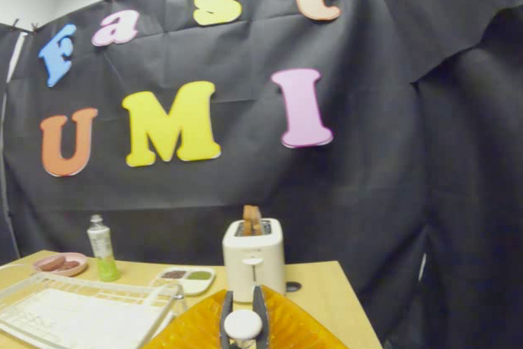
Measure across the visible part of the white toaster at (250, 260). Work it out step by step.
Physical span ≈ 12.4 cm
Opposite edges: (224, 262), (284, 258)
Span in the image = √((284 − 224)² + (262 − 258)²) = 60 px
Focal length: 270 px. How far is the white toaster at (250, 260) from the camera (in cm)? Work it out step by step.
Depth = focal length × physical span ÷ span in the image = 270 × 12.4 ÷ 60 = 55.8 cm
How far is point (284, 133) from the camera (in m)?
0.852
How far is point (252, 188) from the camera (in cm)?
87.2
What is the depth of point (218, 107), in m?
0.869
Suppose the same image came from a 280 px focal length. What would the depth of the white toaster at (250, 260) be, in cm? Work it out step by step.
Depth = focal length × physical span ÷ span in the image = 280 × 12.4 ÷ 60 = 57.9 cm
